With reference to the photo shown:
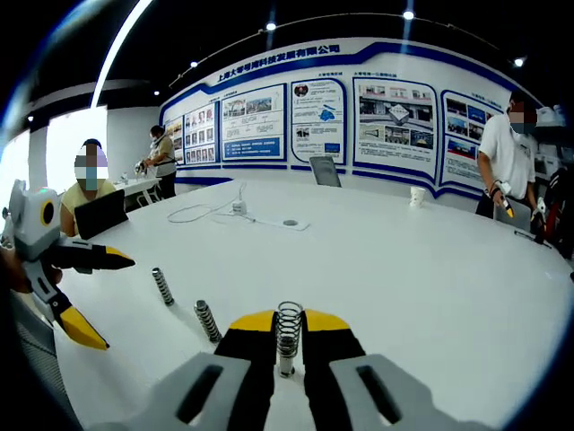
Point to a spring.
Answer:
(289,328)

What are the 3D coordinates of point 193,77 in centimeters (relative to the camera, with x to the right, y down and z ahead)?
(-189.6, -281.6, 249.7)

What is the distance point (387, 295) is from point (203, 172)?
356.0cm

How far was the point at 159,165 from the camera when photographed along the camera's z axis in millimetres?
2061

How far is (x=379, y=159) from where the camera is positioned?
179.9 cm

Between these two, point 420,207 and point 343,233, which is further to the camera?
point 420,207

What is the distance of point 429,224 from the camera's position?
49.8 centimetres

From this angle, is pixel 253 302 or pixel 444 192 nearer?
pixel 253 302

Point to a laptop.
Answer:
(99,214)

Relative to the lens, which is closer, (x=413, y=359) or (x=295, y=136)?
(x=413, y=359)

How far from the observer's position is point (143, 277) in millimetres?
250

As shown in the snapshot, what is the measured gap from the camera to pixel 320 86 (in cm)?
177.1

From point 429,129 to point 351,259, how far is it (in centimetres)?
200.8

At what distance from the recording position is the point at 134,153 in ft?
10.056

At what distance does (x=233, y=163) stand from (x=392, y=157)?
223.6 centimetres

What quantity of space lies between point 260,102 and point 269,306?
2.634 m

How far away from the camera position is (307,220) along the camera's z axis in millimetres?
523

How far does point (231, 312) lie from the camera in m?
0.211

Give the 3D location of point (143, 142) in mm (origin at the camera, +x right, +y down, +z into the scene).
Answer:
(-3500, -1904, 3187)
